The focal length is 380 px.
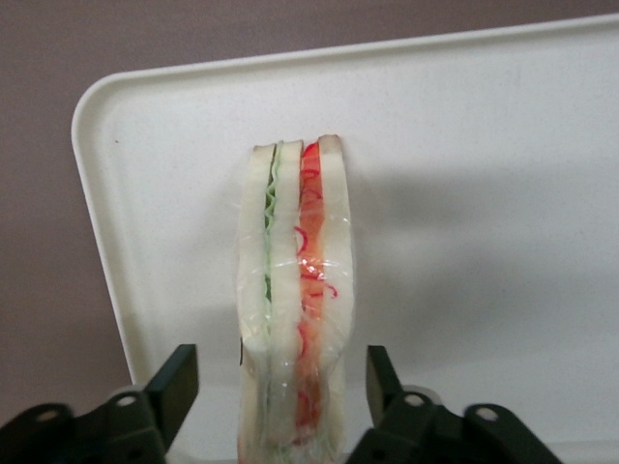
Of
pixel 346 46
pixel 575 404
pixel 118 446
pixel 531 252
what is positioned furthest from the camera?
pixel 575 404

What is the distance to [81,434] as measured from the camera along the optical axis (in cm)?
10.2

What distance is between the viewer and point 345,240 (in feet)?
0.489

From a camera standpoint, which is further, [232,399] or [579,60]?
[232,399]

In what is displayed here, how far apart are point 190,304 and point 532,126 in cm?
21.5

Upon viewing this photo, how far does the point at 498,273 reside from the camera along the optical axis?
21.5cm

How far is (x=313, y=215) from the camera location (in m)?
0.157

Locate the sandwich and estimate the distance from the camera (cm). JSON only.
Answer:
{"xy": [295, 320], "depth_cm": 13.9}

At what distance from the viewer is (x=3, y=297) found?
0.233 m

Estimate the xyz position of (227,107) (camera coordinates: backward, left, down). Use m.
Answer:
(-0.198, 0.045, -0.068)

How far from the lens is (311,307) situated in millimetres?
141

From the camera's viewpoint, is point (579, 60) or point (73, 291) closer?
point (579, 60)

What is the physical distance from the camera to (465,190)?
0.204 metres

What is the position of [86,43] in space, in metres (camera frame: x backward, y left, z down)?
(-0.195, 0.118, -0.101)

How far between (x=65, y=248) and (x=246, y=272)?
0.468ft

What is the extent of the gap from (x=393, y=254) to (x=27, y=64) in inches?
8.76

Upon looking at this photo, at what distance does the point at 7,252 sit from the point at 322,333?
209 millimetres

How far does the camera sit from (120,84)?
0.194 meters
